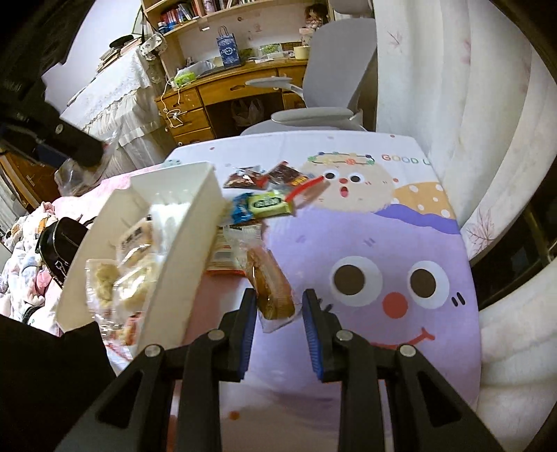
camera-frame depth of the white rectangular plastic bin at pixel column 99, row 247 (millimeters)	303
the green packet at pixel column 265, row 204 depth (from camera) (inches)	13
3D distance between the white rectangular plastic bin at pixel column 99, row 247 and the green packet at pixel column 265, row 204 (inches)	13
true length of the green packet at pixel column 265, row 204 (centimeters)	6
